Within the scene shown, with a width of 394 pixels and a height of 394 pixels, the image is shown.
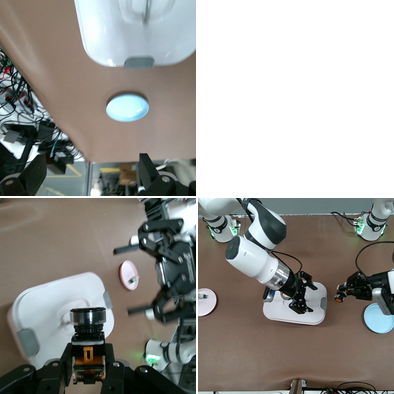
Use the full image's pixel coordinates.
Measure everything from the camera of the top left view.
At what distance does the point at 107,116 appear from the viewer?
0.790m

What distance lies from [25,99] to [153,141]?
764mm

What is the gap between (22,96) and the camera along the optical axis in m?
0.684

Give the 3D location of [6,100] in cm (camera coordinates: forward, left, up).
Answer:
(68.2, 38.9, -1.0)

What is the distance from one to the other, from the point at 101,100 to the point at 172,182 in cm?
60.1

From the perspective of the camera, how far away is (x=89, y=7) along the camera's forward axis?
0.275 m

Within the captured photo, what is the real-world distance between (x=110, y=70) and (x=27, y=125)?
0.623m

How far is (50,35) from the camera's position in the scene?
1.572 feet

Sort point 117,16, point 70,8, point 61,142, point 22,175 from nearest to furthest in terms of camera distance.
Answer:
1. point 22,175
2. point 117,16
3. point 70,8
4. point 61,142

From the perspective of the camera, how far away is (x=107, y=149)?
108.8 cm

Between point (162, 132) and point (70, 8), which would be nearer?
point (70, 8)

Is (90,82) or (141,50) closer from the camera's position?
(141,50)

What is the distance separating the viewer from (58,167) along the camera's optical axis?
1.090m

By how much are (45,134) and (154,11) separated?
84.4 centimetres

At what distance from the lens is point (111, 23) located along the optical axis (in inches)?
11.40

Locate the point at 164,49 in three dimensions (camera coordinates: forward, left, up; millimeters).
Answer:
(321, -136, 101)

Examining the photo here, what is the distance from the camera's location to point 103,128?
879 mm
